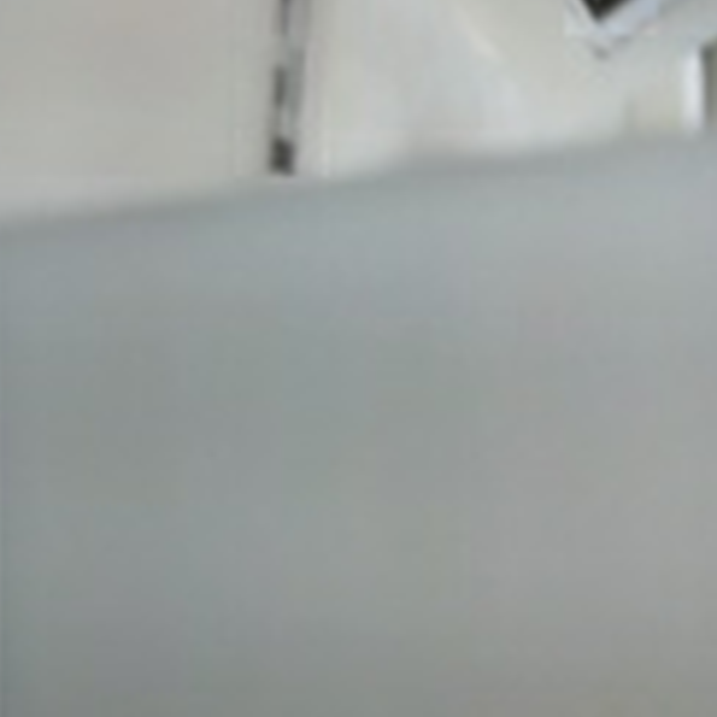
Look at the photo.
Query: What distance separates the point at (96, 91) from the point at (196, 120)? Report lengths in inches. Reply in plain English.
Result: The distance of the point at (96, 91) from the point at (196, 120) is about 0.4 inches.
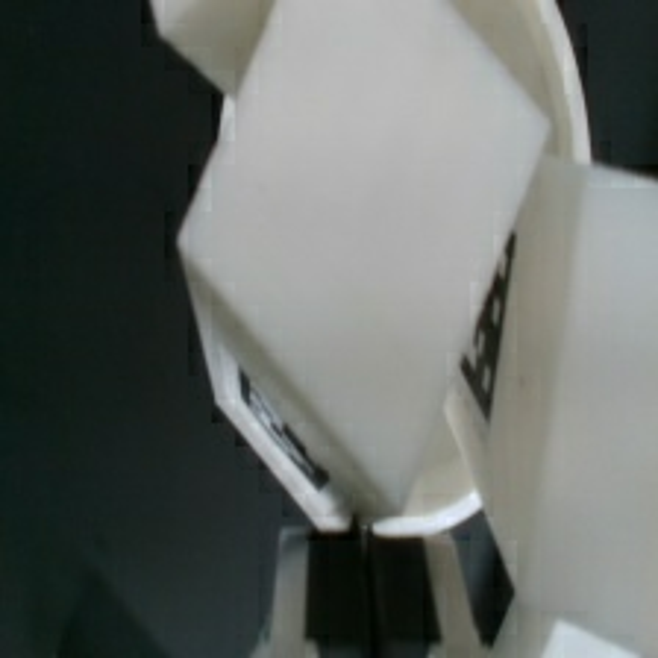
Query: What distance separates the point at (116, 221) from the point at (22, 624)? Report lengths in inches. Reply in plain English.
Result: The distance of the point at (116, 221) from the point at (22, 624) is about 4.8 inches.
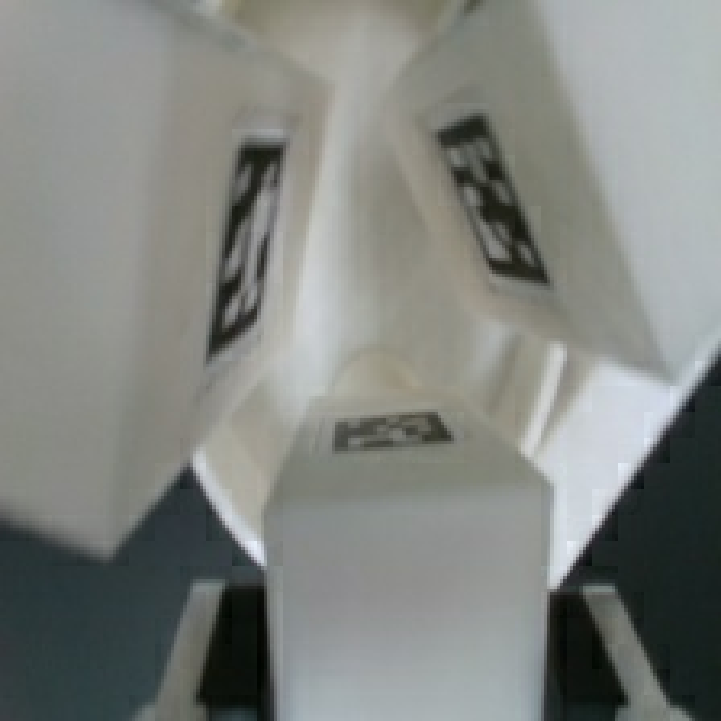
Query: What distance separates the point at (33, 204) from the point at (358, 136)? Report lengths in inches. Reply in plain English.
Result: The distance of the point at (33, 204) from the point at (358, 136) is about 3.7 inches.
